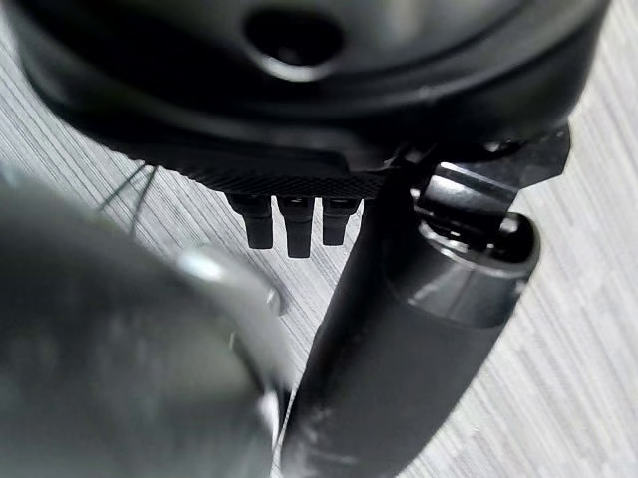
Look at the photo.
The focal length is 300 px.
1. Which sits further from the lens, the surface at x=303, y=429 or the surface at x=608, y=163?
the surface at x=608, y=163
2. depth from camera for the surface at x=427, y=216
A rough figure will do.
67 mm
3. What depth would a depth sensor at the camera report for the surface at x=524, y=184? A rough figure will do.
65 mm
